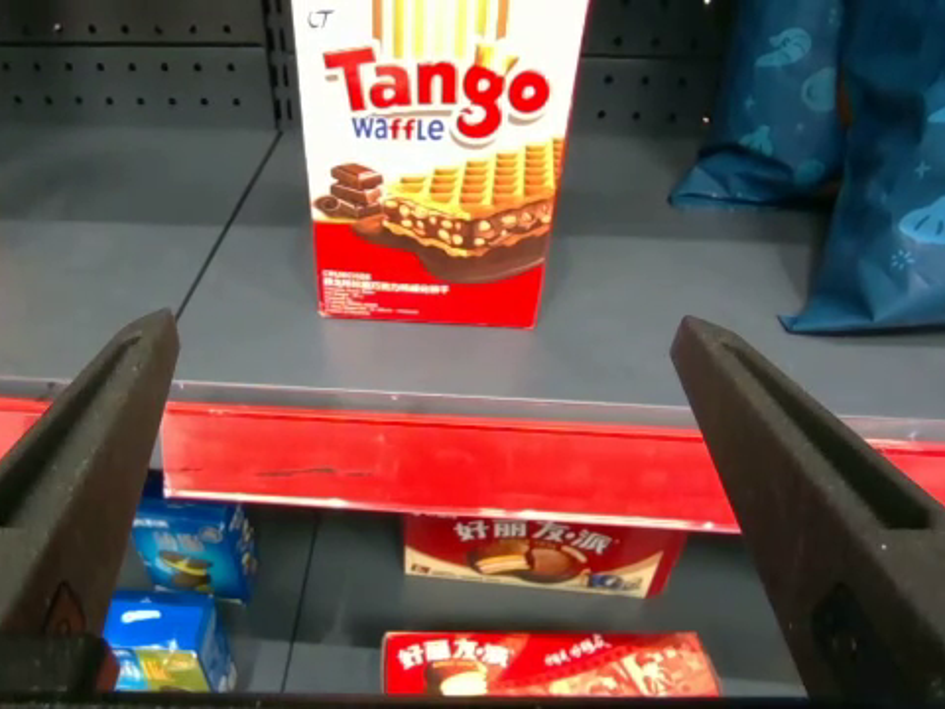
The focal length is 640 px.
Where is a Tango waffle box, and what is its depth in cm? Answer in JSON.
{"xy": [438, 77], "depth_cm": 24.6}
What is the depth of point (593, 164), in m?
0.45
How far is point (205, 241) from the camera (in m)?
0.37
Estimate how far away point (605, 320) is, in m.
0.30
